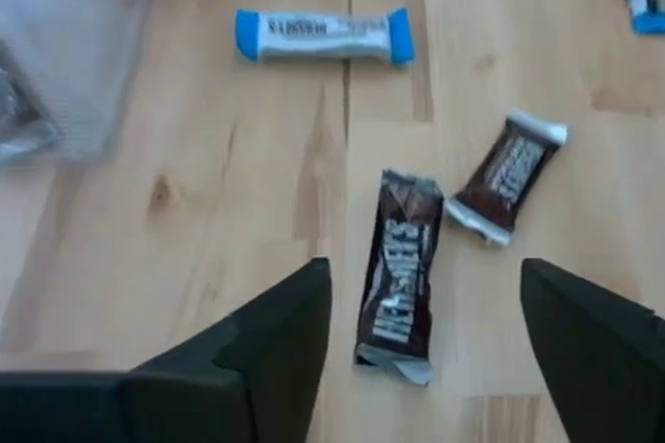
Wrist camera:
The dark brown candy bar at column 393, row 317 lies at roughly 0.174 m from the camera.
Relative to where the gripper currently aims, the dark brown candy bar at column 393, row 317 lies 0.008 m to the left and 0.047 m down.
